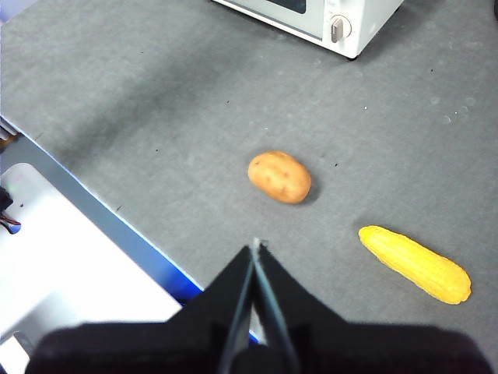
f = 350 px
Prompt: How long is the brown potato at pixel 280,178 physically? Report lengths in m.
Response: 0.090 m

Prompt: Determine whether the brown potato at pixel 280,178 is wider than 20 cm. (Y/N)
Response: N

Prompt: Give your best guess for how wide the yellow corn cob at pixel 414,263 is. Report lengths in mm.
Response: 43 mm

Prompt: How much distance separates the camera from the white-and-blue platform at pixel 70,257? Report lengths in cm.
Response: 48.9 cm

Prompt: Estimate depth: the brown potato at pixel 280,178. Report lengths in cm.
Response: 45.9 cm

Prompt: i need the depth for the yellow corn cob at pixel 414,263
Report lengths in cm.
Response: 40.1 cm

